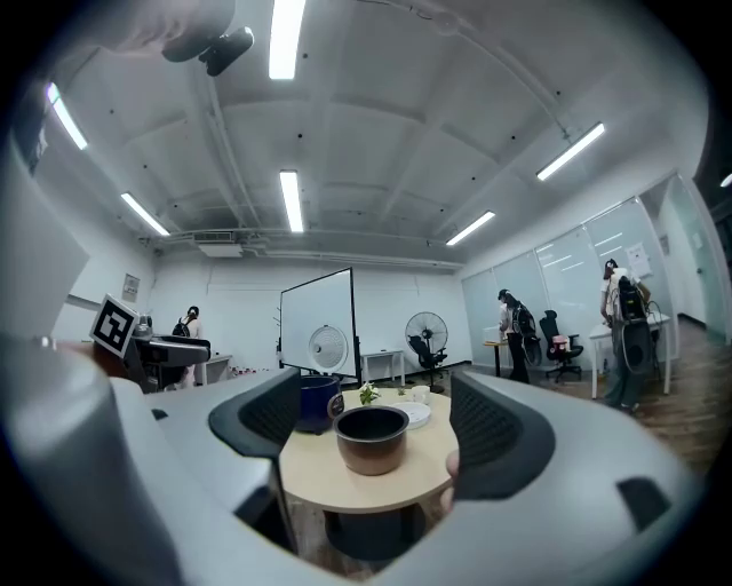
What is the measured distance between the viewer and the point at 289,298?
190.5cm

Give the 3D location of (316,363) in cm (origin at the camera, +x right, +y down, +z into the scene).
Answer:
(-31.7, 41.5, 89.4)

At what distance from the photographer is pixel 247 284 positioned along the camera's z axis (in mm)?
3307

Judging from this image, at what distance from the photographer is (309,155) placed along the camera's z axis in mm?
2161

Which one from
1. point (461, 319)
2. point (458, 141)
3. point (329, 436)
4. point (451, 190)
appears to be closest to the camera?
point (329, 436)

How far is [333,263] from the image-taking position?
3987mm

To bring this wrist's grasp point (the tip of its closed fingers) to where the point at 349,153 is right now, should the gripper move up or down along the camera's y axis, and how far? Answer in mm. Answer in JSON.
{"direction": "up", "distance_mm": 2192}

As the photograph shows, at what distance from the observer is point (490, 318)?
3696 mm

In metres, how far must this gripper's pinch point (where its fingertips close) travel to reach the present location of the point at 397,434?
0.430

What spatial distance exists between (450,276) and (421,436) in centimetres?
492.2

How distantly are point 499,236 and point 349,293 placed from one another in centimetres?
399.2

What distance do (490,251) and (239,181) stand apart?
5.382 meters

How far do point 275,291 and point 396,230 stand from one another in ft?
10.850

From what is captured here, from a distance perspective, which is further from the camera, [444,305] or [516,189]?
[444,305]

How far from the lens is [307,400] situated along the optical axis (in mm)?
578

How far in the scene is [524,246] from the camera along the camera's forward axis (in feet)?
9.373

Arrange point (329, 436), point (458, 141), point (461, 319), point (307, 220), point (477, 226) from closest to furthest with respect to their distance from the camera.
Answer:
point (329, 436) → point (458, 141) → point (477, 226) → point (307, 220) → point (461, 319)

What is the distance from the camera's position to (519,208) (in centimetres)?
283.9

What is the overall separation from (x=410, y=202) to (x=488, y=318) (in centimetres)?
333.3

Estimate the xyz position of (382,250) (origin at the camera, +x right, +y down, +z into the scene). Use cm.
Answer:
(24.2, -98.9, 428.0)

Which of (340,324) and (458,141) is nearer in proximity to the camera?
(340,324)

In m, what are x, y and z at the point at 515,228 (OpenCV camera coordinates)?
(3.108, -1.332, 3.023)

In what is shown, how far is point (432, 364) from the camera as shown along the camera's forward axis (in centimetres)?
336.1

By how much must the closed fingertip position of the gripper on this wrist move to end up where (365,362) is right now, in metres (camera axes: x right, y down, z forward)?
(-0.143, 1.387, 3.132)

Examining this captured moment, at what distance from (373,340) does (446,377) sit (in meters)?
1.821

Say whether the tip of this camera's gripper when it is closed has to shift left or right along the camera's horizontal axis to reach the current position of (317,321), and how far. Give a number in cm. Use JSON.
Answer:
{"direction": "left", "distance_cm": 51.5}

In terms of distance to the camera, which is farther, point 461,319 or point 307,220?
point 461,319
